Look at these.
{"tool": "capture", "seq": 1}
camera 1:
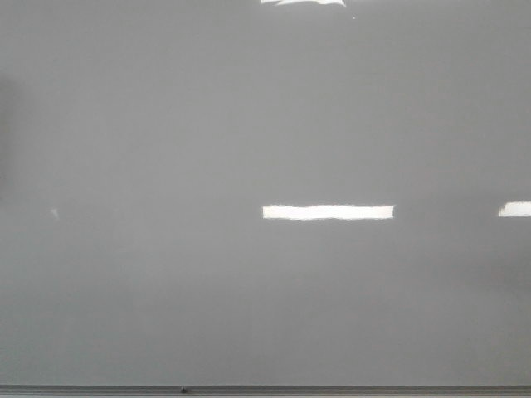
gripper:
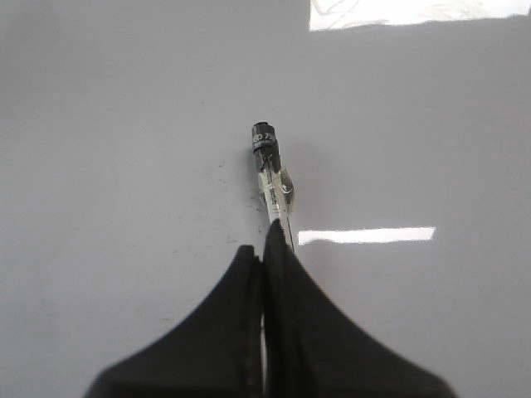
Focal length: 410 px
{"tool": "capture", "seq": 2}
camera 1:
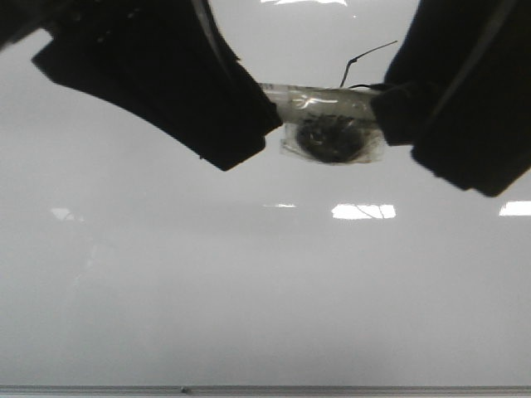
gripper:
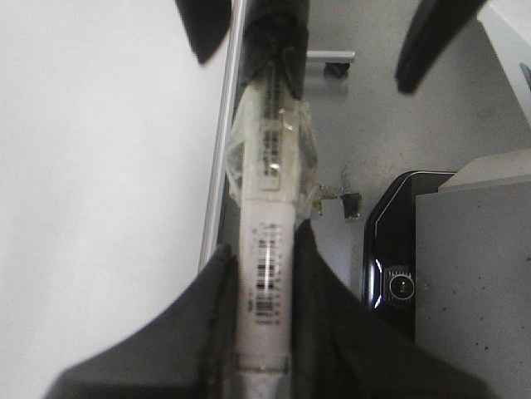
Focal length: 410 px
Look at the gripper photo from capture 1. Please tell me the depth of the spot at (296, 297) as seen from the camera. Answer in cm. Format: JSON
{"estimate_cm": 8.8}
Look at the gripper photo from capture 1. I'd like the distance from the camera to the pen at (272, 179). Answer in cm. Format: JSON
{"estimate_cm": 26.9}
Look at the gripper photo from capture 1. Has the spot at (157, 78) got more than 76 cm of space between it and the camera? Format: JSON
{"estimate": false}
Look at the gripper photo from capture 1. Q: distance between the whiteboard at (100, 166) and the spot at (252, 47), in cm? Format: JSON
{"estimate_cm": 17.3}
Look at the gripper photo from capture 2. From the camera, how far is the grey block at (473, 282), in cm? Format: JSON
{"estimate_cm": 61.5}
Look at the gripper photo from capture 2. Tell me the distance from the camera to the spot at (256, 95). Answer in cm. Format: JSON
{"estimate_cm": 11.5}
